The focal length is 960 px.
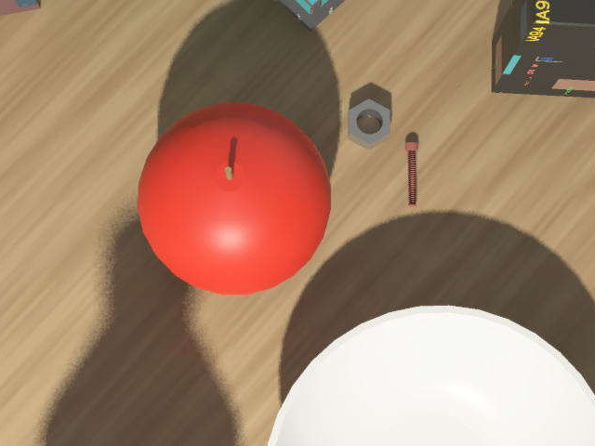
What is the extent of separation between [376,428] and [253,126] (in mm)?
145

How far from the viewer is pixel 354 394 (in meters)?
0.417

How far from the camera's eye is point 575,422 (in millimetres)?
398

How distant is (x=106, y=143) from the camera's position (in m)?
0.453

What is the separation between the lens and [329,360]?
393 mm

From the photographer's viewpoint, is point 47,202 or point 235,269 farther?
point 47,202

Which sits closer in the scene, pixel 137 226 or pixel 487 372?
pixel 487 372

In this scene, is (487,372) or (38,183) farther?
(38,183)

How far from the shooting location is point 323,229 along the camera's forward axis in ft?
1.313

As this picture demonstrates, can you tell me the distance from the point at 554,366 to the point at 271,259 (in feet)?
0.409

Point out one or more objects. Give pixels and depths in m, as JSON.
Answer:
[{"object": "bolt", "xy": [412, 173], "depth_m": 0.447}, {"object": "nut", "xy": [373, 111], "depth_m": 0.450}, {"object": "box", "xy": [588, 45], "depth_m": 0.398}]

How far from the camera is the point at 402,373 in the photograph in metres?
0.421

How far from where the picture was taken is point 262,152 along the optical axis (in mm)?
377

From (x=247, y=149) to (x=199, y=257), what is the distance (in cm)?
4.7

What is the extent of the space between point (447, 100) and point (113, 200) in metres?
0.164

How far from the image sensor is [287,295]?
17.29 inches

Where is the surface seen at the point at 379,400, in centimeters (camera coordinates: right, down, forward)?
(3.6, 7.8, 42.3)

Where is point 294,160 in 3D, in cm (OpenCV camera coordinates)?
(-0.1, -2.5, 38.2)
